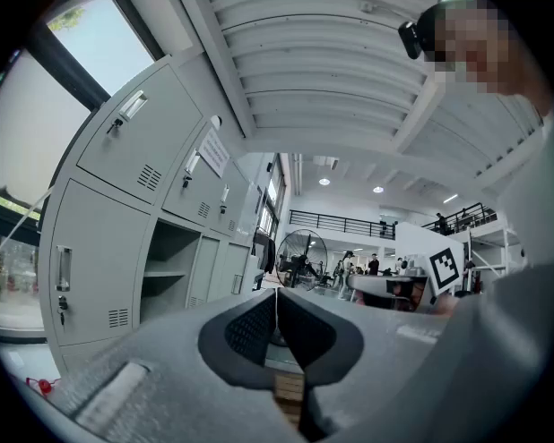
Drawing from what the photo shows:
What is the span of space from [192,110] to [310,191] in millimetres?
6134

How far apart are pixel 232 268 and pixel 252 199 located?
856 mm

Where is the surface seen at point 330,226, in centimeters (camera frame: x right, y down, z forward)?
(243.2, 24.5, 592.2)

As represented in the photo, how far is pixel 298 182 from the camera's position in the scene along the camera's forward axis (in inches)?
231.32

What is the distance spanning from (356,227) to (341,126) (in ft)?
17.981

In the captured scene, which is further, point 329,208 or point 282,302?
point 329,208

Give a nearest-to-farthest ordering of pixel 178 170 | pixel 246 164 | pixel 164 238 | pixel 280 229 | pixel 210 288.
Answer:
pixel 178 170 → pixel 210 288 → pixel 164 238 → pixel 246 164 → pixel 280 229

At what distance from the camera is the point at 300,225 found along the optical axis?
6.032m

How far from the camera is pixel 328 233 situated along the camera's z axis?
579.9 centimetres

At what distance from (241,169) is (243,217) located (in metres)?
0.473

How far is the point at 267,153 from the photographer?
2.569 metres

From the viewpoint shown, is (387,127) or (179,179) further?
(387,127)

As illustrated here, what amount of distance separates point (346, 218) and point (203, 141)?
252.35 inches

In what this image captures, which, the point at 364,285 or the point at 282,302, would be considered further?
the point at 364,285

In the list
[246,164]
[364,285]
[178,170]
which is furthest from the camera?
[246,164]

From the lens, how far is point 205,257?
0.594m

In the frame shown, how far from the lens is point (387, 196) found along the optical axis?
524.5cm

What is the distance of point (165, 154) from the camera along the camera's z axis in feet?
1.149

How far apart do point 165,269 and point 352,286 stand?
0.705 meters

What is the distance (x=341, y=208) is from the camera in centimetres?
599.3

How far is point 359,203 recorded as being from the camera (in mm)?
5944

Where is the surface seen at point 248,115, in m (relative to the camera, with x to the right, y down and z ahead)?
(-0.342, -1.274, 1.371)

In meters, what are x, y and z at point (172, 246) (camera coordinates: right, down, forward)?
(-0.570, 0.137, 0.628)
